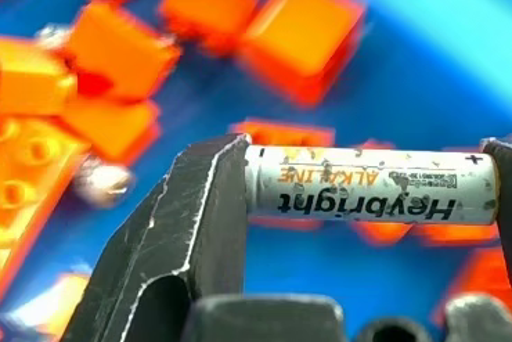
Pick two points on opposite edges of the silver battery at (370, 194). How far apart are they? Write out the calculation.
True span: about 1.3 cm
Endpoints: (369, 220), (372, 150)
Span in the image = sqrt((372 - 369)^2 + (220 - 150)^2) = 70 px
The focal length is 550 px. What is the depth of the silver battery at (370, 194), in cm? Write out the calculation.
Depth = focal length * true span / span in the image = 550 * 1.3 / 70 = 10.2 cm
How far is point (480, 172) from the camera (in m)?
0.10
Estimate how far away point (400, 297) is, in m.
0.18
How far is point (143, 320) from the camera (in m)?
0.06
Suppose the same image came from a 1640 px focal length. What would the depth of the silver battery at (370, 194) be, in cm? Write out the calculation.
Depth = focal length * true span / span in the image = 1640 * 1.3 / 70 = 30.5 cm
